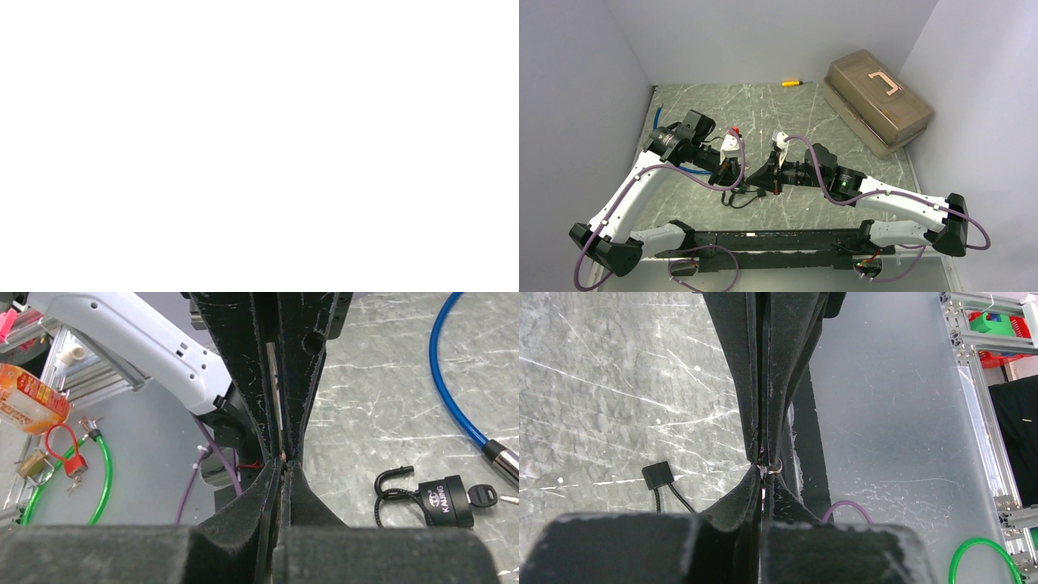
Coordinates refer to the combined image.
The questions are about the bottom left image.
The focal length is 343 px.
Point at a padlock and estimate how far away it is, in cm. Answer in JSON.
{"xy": [444, 502], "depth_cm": 37.5}
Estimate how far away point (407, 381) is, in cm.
51.0
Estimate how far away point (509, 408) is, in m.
0.437
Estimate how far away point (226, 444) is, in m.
0.444
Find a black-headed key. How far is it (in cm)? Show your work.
Location: (480, 493)
Edge pixels: (470, 499), (496, 492)
Size in pixels = sqrt((496 - 470)**2 + (499 - 492)**2) = 27 px
Physical size ~ 2.9 cm
Depth = focal length * physical size / size in pixels = 343 * 2.9 / 27 = 36.8 cm
